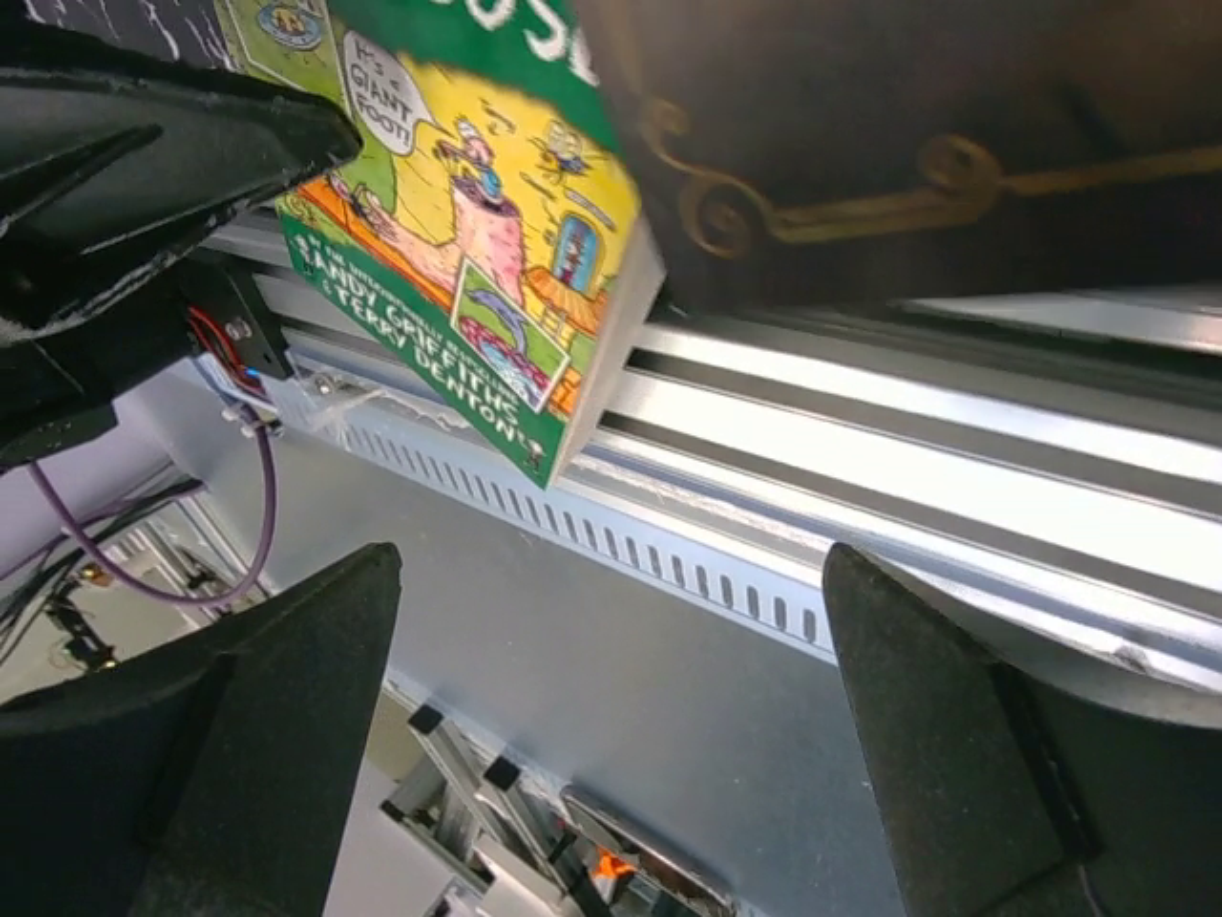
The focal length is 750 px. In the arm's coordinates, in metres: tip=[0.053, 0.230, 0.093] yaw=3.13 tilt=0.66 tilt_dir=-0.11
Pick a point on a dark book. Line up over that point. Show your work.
Dark book: pixel (898, 134)
Spot straight below the gripper: (806, 357)
Offset right in the picture ≈ 0.036 m
Offset up in the picture ≈ 0.095 m
Picture right, in the arm's axes = (cos(yaw), sin(yaw)) = (cos(3.13), sin(3.13)) = (-1.000, 0.012)
Picture up, in the arm's axes = (-sin(yaw), cos(yaw)) = (-0.012, -1.000)
Move = offset right · picture right + offset up · picture up = 0.036 · (-1.000, 0.012) + 0.095 · (-0.012, -1.000) = (-0.037, -0.095) m
New position = tip + move = (0.053, 0.230) + (-0.037, -0.095) = (0.016, 0.135) m
Length of the move = √((-0.037)² + (-0.095)²) = 0.102 m
Lined up to begin with (within 0.02 m)? 0.102 ≥ 0.02, so no
